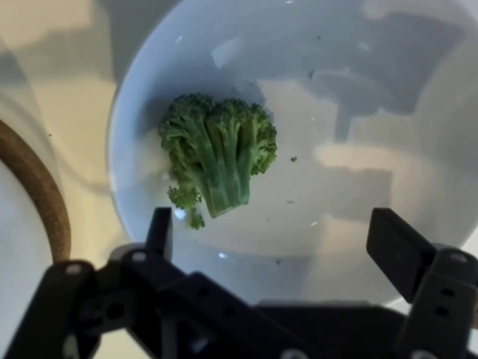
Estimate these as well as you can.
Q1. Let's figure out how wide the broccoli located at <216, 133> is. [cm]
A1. 5.8

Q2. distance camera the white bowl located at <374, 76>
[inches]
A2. 7.7

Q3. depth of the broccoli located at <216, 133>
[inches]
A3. 7.3

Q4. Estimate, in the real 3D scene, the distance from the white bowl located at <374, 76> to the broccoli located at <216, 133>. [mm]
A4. 91

